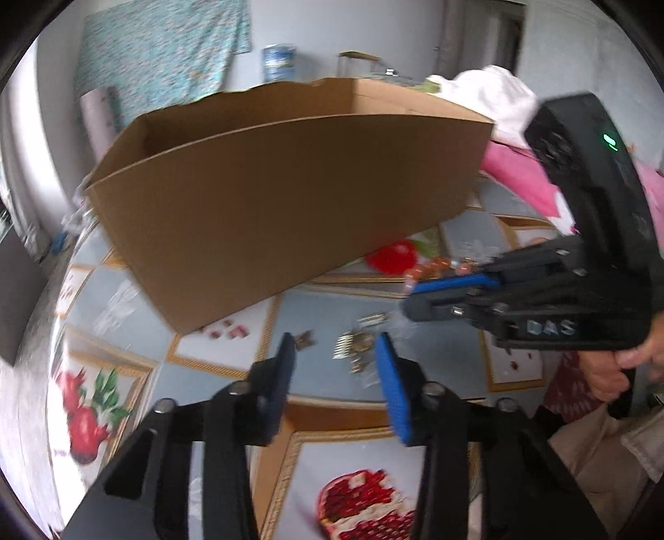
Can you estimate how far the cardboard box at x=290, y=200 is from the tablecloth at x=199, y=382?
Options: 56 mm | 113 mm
113 mm
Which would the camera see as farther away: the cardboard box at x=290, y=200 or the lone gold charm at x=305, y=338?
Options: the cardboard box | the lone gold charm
the lone gold charm
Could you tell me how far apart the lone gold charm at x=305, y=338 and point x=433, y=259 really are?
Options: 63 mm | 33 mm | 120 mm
120 mm
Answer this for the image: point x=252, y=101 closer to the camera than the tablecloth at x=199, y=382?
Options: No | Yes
No
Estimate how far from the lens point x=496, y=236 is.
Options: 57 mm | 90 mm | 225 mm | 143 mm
225 mm
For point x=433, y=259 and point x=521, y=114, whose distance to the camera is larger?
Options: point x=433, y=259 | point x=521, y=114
point x=521, y=114
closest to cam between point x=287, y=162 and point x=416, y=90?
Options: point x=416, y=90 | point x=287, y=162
point x=287, y=162
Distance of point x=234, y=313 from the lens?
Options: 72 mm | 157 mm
157 mm
